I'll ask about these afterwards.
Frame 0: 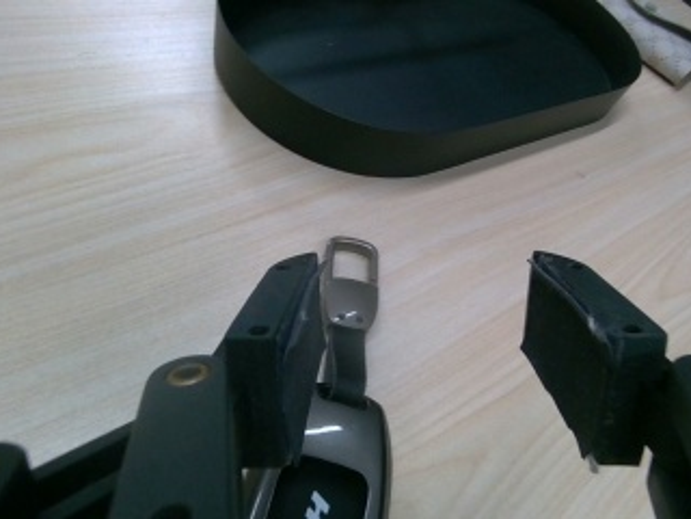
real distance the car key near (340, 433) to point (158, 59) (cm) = 19
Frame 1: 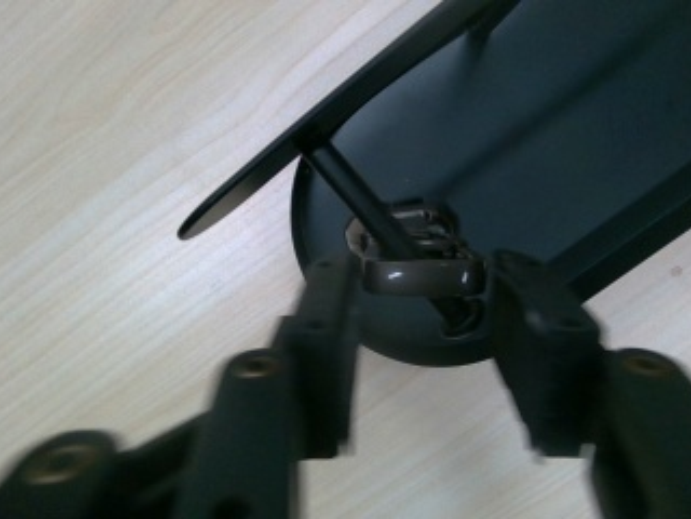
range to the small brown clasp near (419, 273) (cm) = 11
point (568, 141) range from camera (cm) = 24
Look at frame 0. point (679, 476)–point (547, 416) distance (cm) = 12
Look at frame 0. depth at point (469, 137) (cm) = 22
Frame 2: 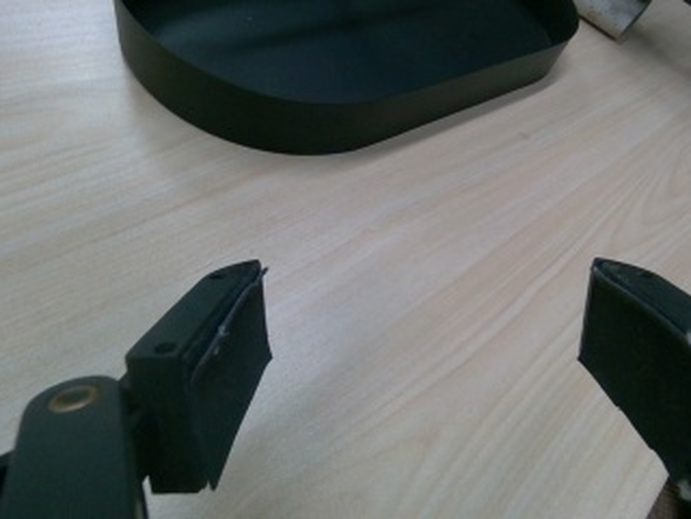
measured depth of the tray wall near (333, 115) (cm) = 19
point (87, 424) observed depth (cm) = 6
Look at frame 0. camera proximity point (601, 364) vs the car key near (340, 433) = point (601, 364)
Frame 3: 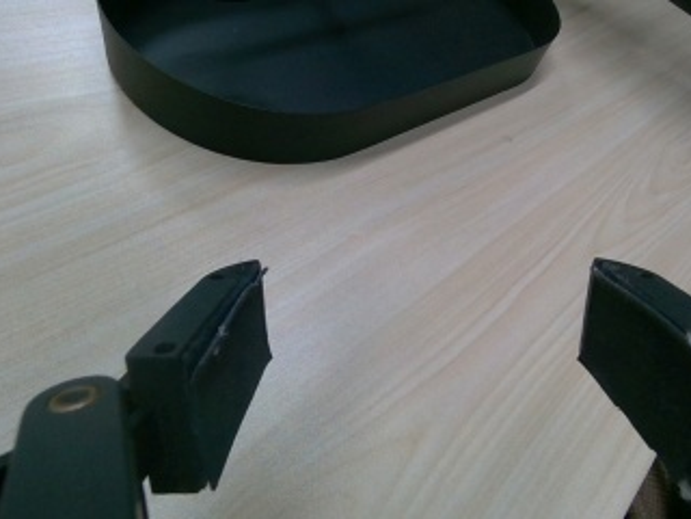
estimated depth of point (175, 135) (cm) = 21
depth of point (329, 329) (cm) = 17
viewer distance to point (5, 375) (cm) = 14
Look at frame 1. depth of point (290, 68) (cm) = 25
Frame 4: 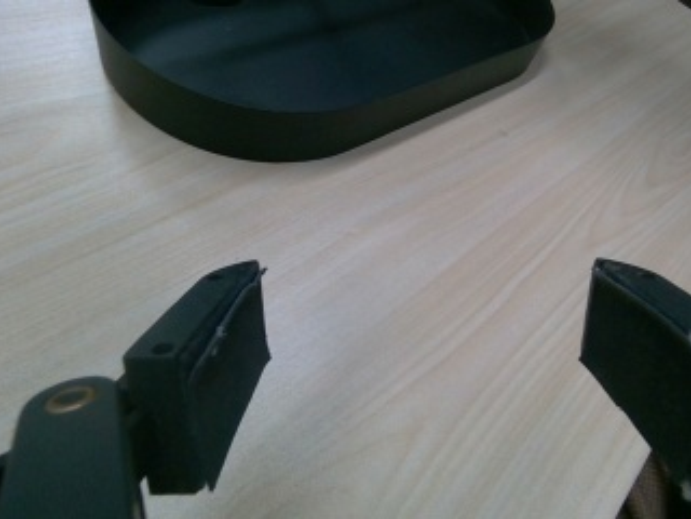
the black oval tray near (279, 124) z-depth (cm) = 20
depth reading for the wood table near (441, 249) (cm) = 21
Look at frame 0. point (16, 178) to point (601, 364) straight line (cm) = 19
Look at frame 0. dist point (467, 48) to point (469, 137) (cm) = 12
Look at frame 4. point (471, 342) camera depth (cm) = 19
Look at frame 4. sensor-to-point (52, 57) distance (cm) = 22
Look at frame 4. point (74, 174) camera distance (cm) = 19
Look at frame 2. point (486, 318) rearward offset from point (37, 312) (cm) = 4
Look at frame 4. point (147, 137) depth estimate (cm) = 21
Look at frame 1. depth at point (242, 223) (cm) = 26
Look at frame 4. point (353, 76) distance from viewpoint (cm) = 26
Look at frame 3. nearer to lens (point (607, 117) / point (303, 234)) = point (303, 234)
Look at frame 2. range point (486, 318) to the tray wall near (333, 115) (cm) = 10
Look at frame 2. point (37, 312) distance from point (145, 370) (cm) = 10
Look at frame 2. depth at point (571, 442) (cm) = 17
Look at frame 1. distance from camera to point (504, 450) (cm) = 27
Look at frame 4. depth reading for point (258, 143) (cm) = 20
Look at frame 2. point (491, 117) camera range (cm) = 26
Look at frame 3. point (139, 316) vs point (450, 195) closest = point (139, 316)
